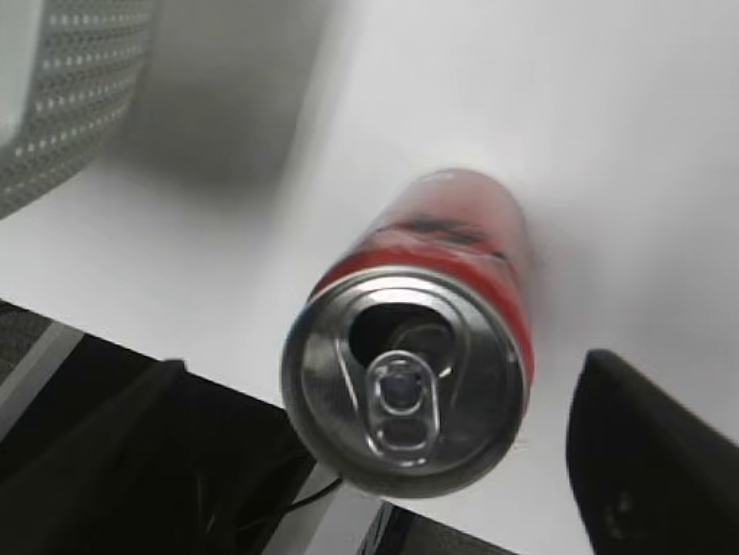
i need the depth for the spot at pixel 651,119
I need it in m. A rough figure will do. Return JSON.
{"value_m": 0.26}
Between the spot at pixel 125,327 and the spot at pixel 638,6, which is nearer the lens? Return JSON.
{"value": "spot at pixel 638,6"}
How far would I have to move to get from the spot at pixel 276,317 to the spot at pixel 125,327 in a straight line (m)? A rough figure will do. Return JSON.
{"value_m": 0.07}
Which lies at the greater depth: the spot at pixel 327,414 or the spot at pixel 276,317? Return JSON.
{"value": "spot at pixel 276,317"}
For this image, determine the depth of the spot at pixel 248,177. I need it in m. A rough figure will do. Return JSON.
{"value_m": 0.29}
